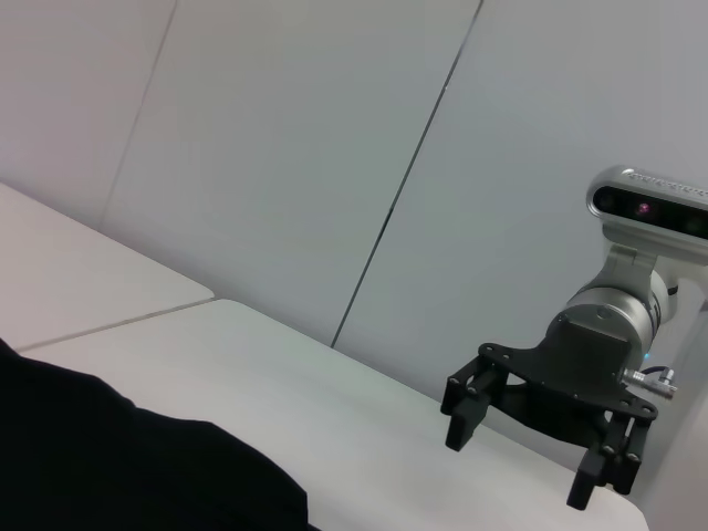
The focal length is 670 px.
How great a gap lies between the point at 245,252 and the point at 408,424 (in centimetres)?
33.7

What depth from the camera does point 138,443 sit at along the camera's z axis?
0.475m

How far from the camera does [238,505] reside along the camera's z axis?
46.1cm

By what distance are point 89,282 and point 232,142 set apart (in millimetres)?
280

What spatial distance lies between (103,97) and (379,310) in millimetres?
486

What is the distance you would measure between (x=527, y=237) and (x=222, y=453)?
49.1 cm

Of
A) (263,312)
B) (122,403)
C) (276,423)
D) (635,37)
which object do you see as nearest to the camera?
(122,403)

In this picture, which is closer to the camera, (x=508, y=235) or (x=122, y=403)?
(x=122, y=403)

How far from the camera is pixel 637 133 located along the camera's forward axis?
0.804m

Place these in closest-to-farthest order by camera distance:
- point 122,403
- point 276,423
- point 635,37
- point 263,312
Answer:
1. point 122,403
2. point 276,423
3. point 635,37
4. point 263,312

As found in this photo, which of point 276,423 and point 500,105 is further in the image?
point 500,105

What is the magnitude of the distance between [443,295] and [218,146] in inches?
14.36

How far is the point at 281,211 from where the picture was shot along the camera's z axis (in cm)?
91.1

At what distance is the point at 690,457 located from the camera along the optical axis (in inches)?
32.57

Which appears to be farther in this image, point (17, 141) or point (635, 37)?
point (17, 141)

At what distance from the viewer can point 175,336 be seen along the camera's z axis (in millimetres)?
716

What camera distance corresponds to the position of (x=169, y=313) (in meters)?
0.773

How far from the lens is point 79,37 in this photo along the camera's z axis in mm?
946

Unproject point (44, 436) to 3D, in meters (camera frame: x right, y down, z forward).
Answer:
(-0.196, 0.108, 0.442)

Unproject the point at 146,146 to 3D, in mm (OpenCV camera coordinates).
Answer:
(-278, -172, 943)

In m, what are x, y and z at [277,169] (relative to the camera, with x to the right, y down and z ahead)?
(-0.093, -0.135, 0.906)

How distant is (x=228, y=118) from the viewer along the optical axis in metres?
0.914

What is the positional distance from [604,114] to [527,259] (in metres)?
0.194
